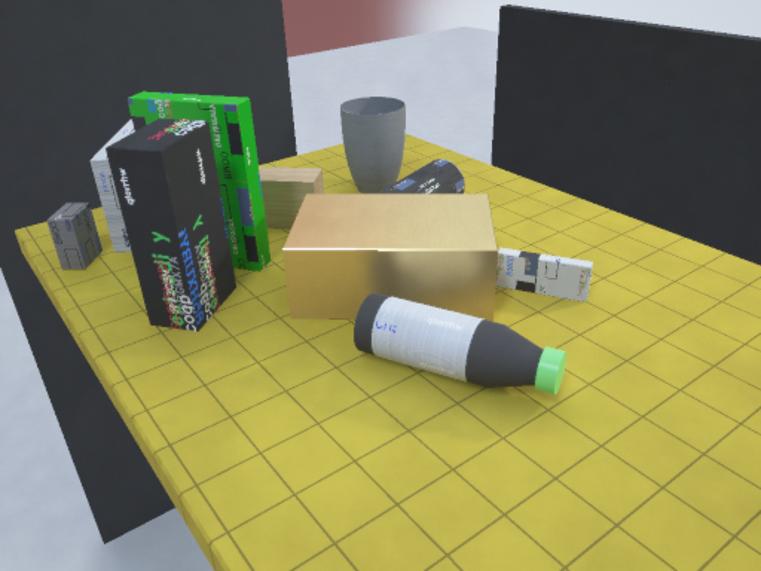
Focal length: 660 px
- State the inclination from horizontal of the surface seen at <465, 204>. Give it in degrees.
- 0 degrees
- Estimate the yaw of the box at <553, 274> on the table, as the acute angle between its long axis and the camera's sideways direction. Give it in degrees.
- 23 degrees
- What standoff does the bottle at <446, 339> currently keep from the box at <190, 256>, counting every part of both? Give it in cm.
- 13.8 centimeters
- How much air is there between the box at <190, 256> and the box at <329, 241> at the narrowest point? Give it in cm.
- 5.9 centimeters
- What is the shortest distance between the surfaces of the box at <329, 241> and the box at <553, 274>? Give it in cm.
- 0.5 centimeters
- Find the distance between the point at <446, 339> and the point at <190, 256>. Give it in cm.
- 21.3 centimeters
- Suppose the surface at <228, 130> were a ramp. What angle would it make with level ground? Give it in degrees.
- 90 degrees
